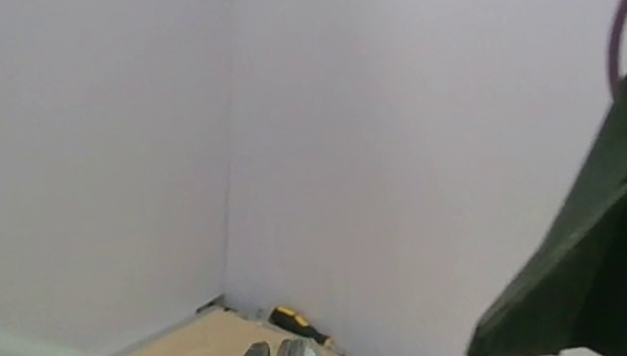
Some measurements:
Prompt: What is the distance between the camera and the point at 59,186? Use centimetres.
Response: 78.7 cm

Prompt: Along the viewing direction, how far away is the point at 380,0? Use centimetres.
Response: 86.3 cm

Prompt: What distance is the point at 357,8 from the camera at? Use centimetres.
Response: 88.2 cm

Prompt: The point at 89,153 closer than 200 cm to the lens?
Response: yes

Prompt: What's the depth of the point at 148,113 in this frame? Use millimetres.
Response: 881 mm

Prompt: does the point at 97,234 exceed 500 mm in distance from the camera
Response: yes

